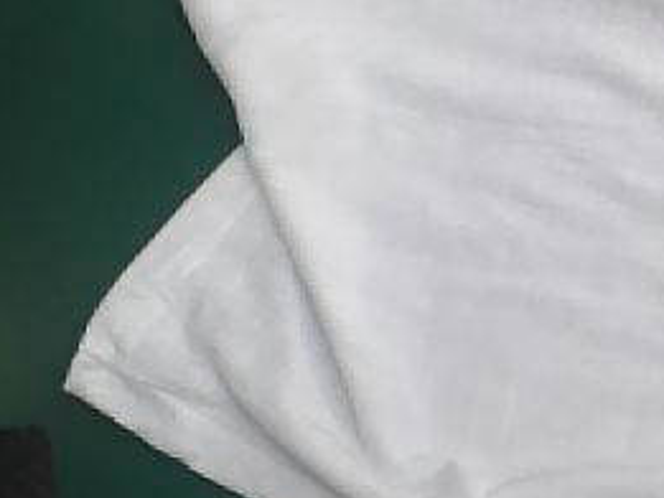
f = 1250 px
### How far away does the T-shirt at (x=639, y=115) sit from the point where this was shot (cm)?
44.0

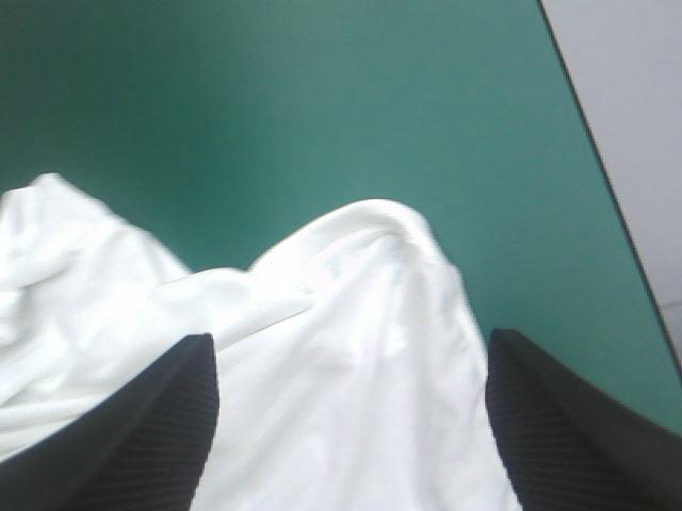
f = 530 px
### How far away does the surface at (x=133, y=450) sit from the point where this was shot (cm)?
7.9

